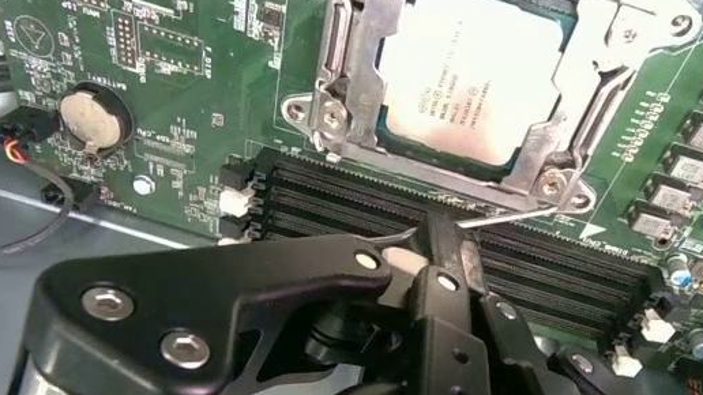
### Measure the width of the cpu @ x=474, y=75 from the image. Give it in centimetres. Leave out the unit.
4.9

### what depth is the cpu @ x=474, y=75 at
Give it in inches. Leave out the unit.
5.8

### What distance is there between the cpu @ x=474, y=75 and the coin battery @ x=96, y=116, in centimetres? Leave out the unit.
12.5

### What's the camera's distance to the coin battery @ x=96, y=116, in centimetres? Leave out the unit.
17.7

